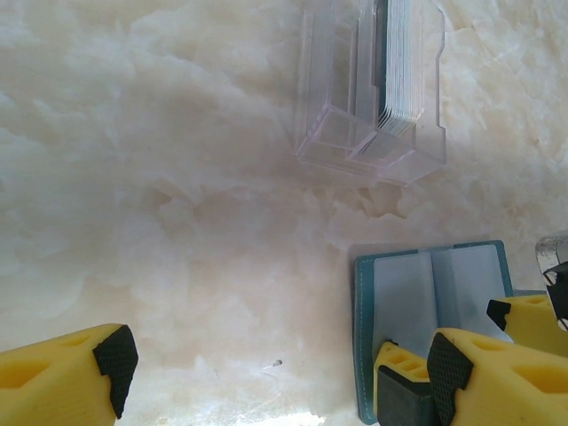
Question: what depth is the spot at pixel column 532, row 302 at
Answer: 23.2 cm.

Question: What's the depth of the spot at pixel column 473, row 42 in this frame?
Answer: 31.4 cm.

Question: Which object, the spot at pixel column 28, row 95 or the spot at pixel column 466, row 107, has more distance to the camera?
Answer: The spot at pixel column 466, row 107.

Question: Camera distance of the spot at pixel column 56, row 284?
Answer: 15.0 cm.

